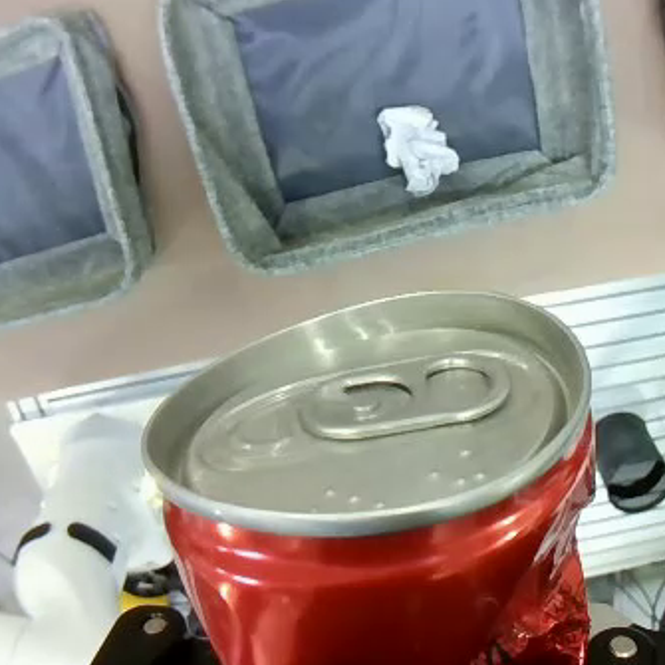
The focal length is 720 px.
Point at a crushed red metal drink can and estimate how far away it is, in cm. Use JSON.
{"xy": [411, 523], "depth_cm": 8.9}
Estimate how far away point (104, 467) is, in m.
0.758
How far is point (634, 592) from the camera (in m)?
1.051
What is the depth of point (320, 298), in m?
0.606
